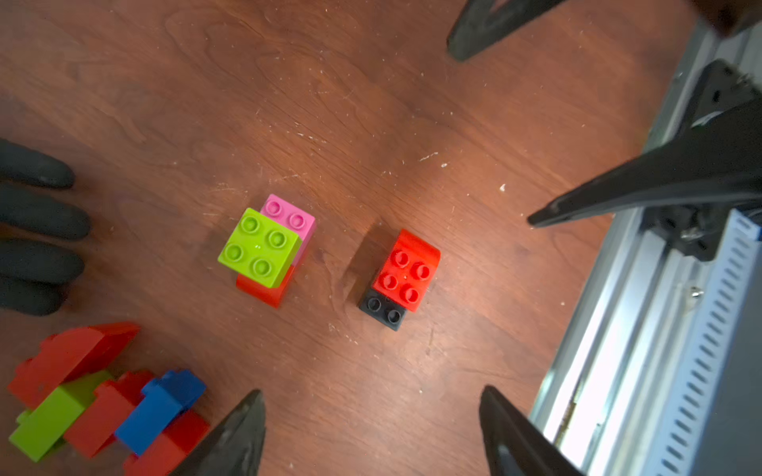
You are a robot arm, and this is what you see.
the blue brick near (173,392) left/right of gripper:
left
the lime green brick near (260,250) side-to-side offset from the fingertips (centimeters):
left: 6
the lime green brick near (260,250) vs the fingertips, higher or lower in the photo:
higher
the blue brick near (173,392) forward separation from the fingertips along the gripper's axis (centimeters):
4
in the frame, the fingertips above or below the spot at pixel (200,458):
above
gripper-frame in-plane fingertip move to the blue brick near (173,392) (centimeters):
left: 12; down: 6
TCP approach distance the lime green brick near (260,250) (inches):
3
